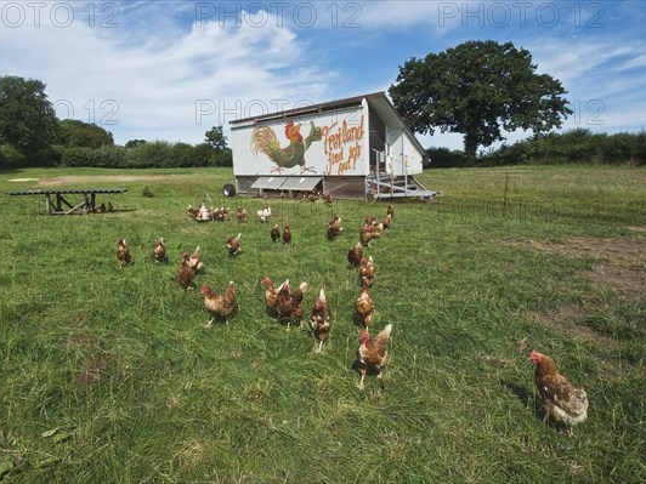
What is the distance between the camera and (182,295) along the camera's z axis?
16.1ft

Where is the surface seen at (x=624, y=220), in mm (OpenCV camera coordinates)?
(8803, -639, 11378)

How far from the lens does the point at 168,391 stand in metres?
3.07

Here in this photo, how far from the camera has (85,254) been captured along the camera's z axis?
22.8 ft

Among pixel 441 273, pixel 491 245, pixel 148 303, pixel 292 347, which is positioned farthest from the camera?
pixel 491 245

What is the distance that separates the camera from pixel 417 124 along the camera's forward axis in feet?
169

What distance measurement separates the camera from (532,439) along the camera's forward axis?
105 inches

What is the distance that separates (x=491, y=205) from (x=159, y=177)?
29310 mm

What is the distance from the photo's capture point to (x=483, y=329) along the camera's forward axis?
4249 mm

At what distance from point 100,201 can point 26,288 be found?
51.7ft

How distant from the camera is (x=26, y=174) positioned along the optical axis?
127 ft

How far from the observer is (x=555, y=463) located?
2.47 meters

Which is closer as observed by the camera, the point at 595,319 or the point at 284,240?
the point at 595,319

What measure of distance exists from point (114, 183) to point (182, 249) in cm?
2464

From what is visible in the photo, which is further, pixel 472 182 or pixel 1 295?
pixel 472 182

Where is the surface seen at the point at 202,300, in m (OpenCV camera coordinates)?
(-1.54, 0.74, 4.82)

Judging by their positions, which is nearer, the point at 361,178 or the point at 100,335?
the point at 100,335

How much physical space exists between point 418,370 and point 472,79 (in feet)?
174

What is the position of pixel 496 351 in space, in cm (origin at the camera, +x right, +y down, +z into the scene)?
(169, 107, 379)

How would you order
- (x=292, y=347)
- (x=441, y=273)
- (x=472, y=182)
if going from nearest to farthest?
(x=292, y=347), (x=441, y=273), (x=472, y=182)

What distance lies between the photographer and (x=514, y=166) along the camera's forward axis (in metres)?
41.5

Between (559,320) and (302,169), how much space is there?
1649 cm

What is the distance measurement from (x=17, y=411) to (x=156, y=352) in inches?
42.8
